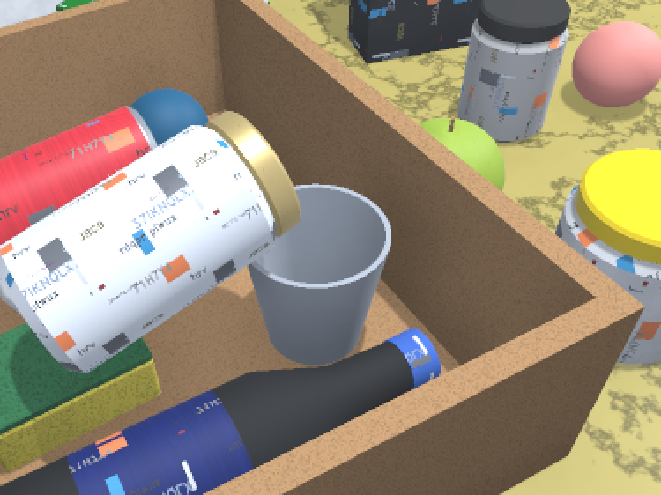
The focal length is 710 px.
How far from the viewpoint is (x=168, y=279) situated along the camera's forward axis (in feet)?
1.03

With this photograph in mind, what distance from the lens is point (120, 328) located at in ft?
1.02

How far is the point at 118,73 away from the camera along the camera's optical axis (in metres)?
0.54

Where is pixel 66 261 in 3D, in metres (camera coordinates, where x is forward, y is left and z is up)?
(0.298, 0.115, -0.006)

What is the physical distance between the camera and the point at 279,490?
24.3 cm

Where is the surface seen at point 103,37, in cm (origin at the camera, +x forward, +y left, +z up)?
(51.4, 16.8, 15.5)

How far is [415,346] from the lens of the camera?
0.38 m

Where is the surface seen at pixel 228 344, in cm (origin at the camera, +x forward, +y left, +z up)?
(43.4, 6.3, -6.0)

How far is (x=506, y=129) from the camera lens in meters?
0.58

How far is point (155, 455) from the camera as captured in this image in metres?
0.31

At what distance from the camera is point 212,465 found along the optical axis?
31.6 centimetres

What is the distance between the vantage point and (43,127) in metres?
0.53
